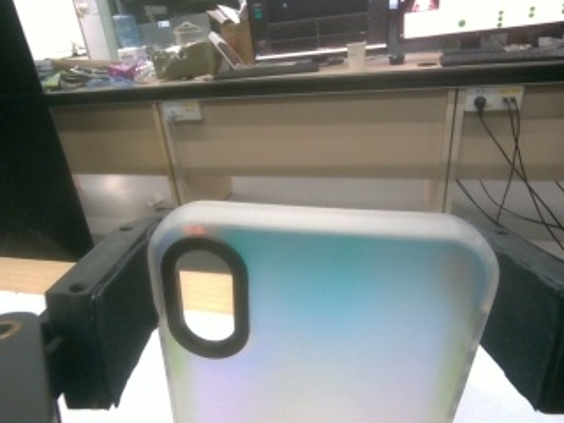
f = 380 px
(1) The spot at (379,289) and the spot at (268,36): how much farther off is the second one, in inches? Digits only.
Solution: 65.4
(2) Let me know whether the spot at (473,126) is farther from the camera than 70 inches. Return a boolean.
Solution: False
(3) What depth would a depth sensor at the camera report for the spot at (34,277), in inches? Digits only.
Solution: 21.2
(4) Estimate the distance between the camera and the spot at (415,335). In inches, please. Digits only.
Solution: 3.2
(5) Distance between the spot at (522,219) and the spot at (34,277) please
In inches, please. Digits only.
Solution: 75.0
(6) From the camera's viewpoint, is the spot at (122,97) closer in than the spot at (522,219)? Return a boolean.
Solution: True
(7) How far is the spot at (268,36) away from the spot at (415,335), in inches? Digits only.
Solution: 73.0
